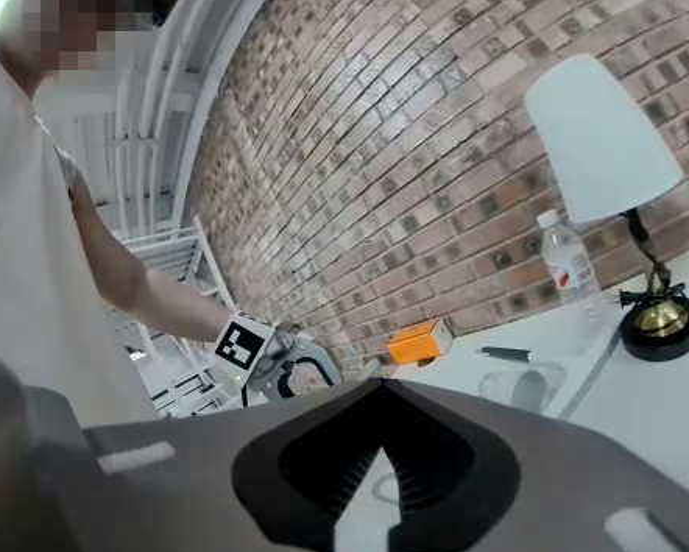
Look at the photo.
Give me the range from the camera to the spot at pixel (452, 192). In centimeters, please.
48.6 centimeters.
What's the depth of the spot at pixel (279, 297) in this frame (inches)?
46.9 inches.
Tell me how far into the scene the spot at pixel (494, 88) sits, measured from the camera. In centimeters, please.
34.8 centimeters.
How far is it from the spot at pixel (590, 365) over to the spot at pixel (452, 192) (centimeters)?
43.7 centimeters.
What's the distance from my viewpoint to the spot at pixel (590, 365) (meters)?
0.193 meters.
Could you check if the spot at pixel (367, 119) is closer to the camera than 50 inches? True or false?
True.
